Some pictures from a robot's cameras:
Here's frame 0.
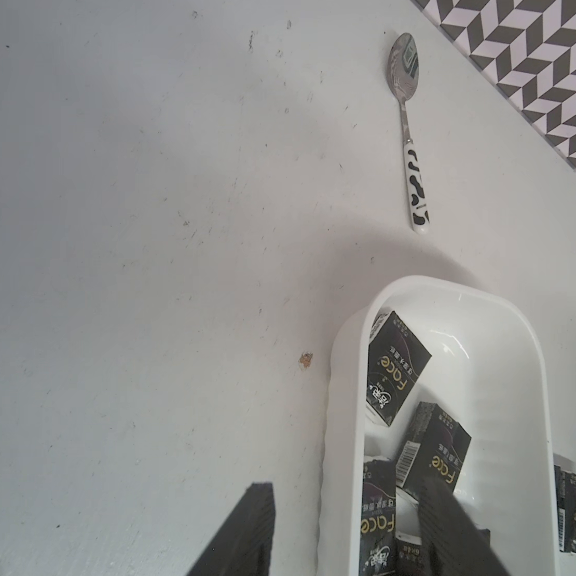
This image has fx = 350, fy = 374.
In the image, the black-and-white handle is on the right.
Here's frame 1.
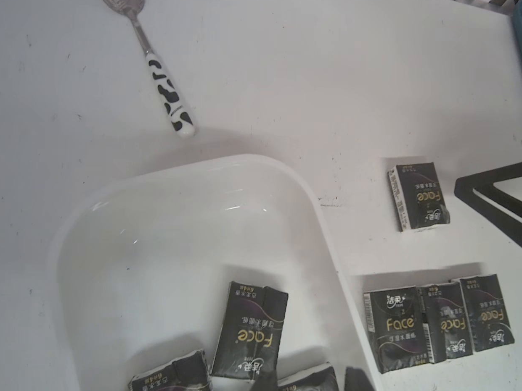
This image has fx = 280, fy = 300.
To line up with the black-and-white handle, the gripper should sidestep left.
